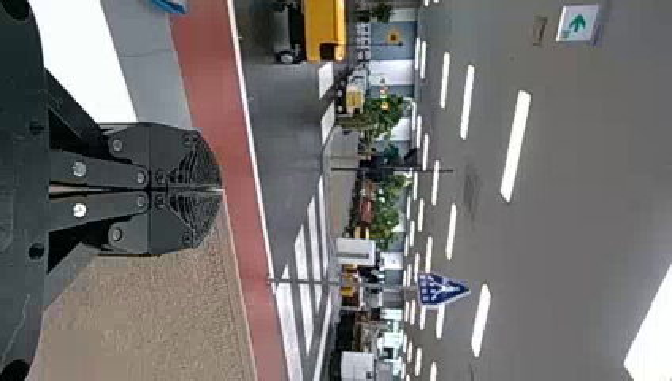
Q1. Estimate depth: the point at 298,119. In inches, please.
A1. About 195 in.

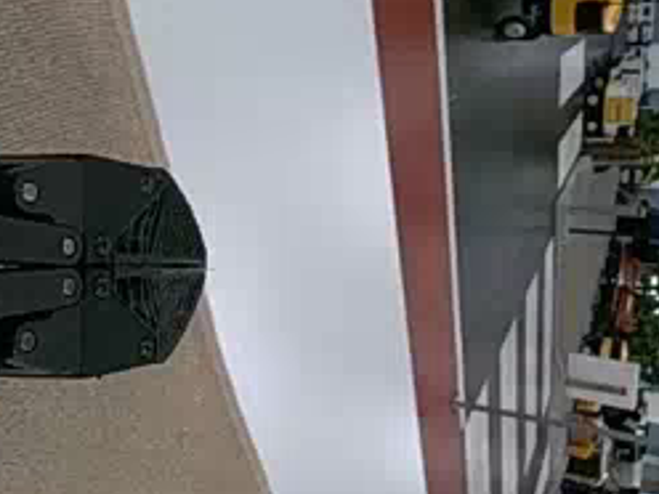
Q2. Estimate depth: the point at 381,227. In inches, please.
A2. About 20 in.

